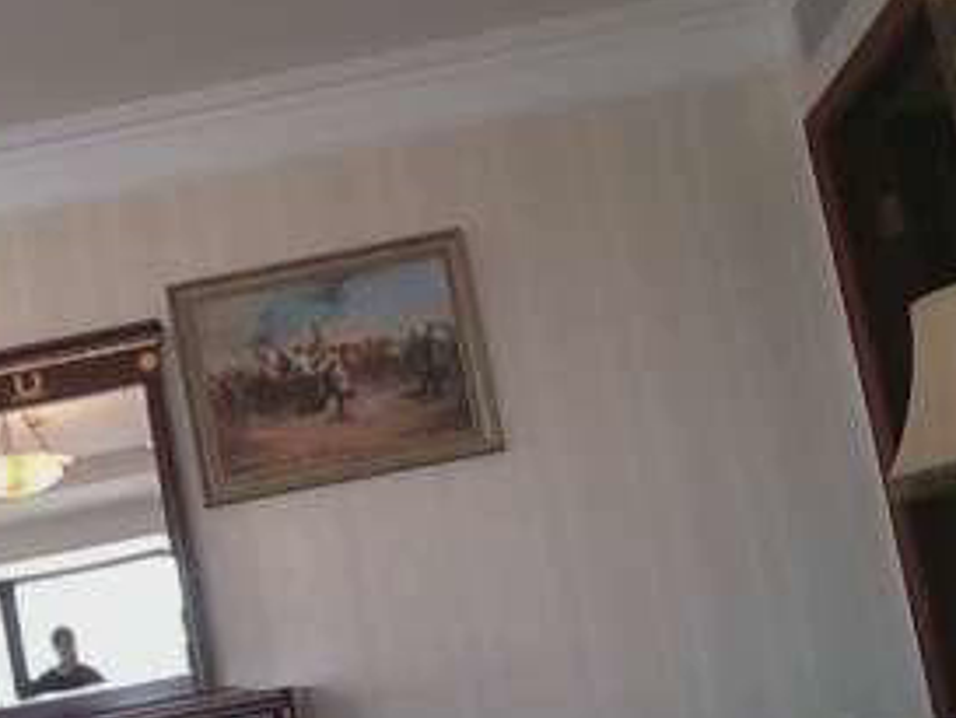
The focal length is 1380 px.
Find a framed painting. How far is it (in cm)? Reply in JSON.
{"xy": [330, 366], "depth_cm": 360.5}
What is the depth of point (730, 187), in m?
3.596
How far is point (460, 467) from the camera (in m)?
3.570
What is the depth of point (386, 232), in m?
3.638
